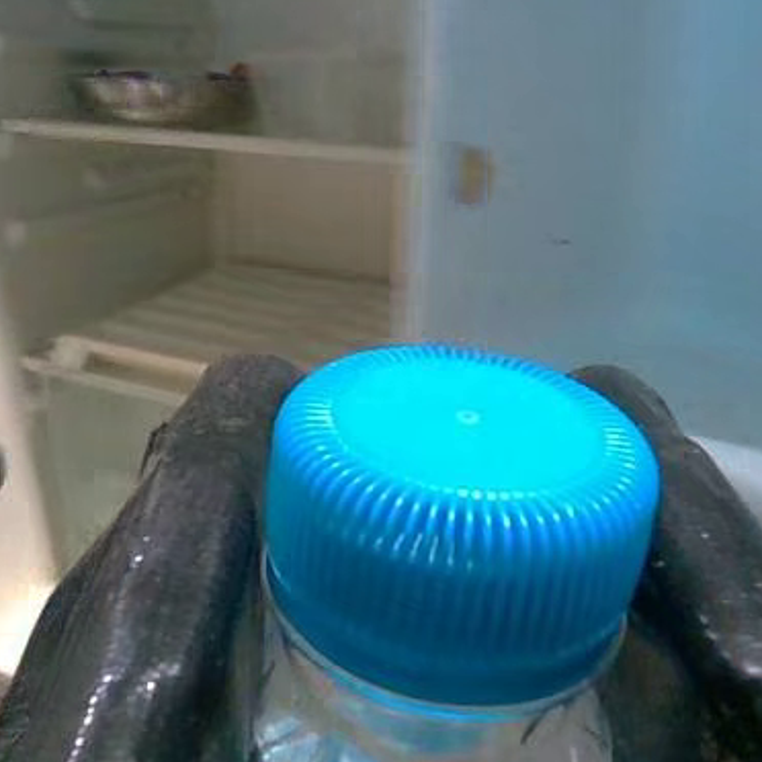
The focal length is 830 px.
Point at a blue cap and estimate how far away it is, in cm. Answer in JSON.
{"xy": [463, 494], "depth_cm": 5.9}
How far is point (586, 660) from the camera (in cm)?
6.3
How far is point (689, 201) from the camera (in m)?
0.243
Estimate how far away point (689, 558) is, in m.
0.064
